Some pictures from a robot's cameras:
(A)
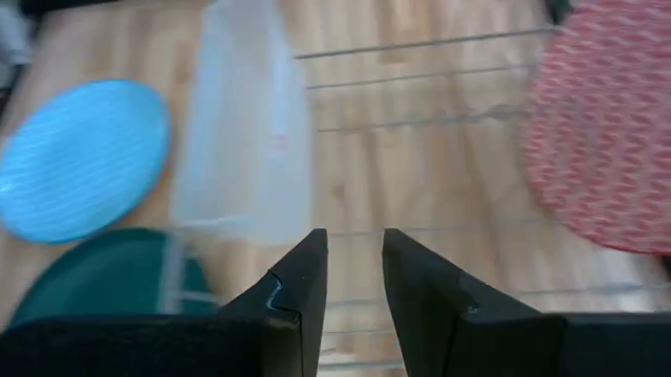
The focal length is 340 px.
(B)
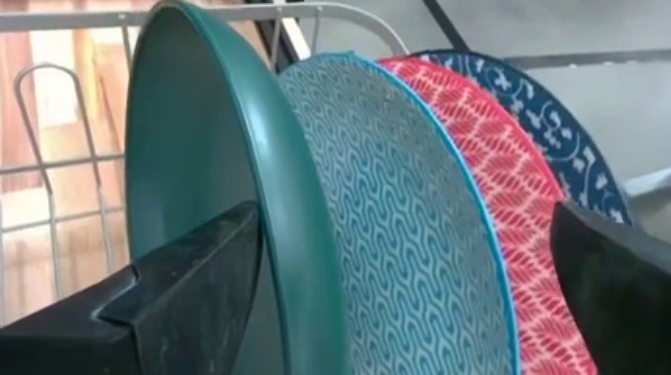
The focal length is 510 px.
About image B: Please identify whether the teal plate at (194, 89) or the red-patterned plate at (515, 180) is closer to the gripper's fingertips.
The red-patterned plate.
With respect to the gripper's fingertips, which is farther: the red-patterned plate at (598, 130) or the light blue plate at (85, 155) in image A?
The light blue plate.
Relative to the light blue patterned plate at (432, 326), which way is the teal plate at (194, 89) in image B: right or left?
Left.
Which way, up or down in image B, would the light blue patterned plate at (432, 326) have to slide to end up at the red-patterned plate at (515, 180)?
Up.
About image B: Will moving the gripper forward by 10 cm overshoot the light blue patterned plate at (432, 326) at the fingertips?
Yes.
